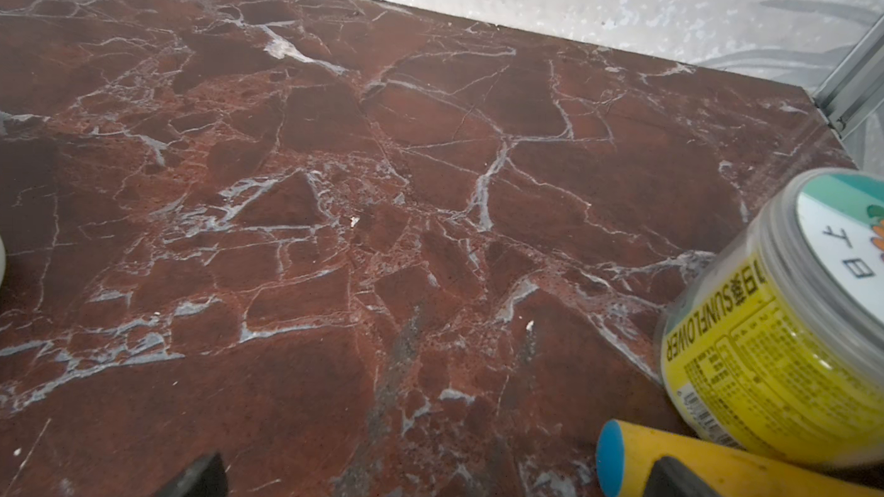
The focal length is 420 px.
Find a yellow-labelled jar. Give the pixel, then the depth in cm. [861, 309], 12.0 cm
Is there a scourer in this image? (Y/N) N
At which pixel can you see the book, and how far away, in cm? I can't spot any book.
